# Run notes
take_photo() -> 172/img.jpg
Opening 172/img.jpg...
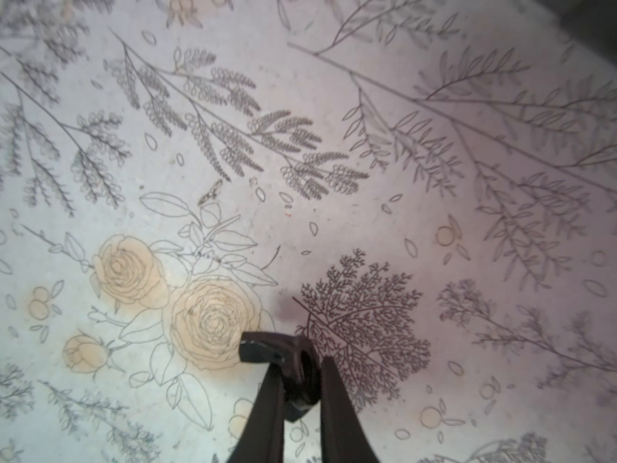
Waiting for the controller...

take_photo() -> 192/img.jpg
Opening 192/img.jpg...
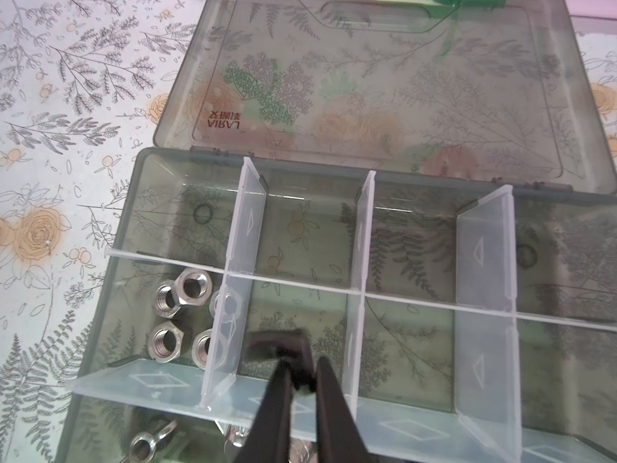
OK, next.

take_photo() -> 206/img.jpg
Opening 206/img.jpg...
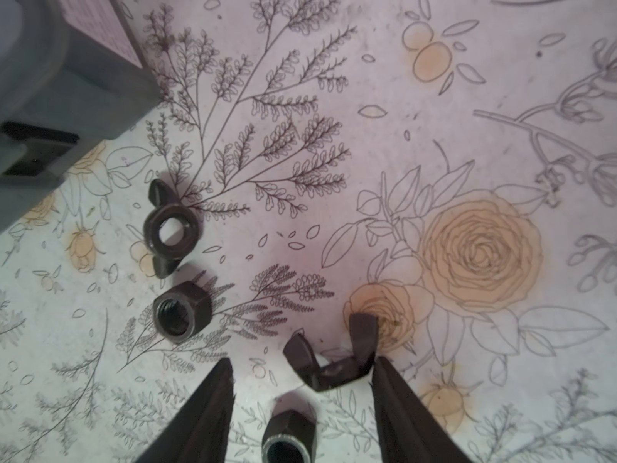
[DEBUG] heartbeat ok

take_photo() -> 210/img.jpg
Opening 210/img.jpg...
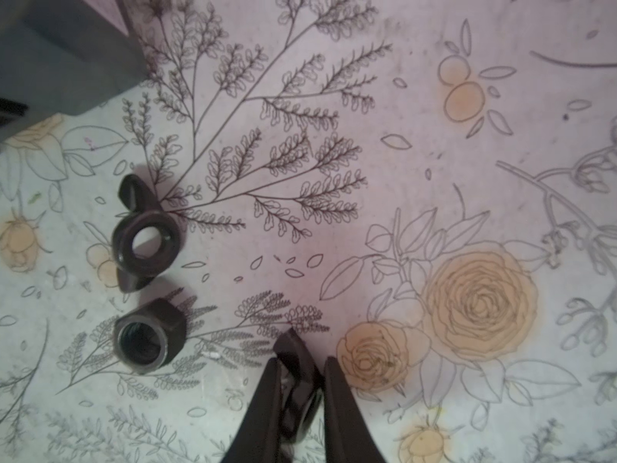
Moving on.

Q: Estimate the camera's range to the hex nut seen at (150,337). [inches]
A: approximately 3.7 in
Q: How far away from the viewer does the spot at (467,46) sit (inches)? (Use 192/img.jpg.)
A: approximately 8.8 in
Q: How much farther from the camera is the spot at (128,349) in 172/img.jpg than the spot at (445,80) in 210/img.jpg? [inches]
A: 1.0 in
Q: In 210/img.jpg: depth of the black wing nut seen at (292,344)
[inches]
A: approximately 3.8 in
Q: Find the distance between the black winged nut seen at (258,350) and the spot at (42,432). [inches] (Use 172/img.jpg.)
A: approximately 4.4 in
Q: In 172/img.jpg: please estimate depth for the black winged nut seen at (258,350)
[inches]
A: approximately 3.6 in
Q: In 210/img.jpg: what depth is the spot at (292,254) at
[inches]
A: approximately 3.7 in
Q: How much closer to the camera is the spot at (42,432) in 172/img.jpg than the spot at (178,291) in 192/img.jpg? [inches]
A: 2.2 in
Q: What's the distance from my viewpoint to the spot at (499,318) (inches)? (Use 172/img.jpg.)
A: approximately 4.3 in
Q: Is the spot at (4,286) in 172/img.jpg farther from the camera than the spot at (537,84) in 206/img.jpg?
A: yes
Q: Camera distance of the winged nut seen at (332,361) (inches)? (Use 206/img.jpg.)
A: approximately 4.3 in
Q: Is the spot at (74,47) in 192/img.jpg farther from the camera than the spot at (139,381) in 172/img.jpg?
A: yes
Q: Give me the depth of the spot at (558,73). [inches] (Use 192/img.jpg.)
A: approximately 7.9 in
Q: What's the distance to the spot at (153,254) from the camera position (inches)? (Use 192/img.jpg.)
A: approximately 7.3 in
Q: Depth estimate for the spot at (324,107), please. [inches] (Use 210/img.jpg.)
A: approximately 3.4 in
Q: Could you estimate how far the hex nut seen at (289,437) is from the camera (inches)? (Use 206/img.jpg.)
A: approximately 4.0 in
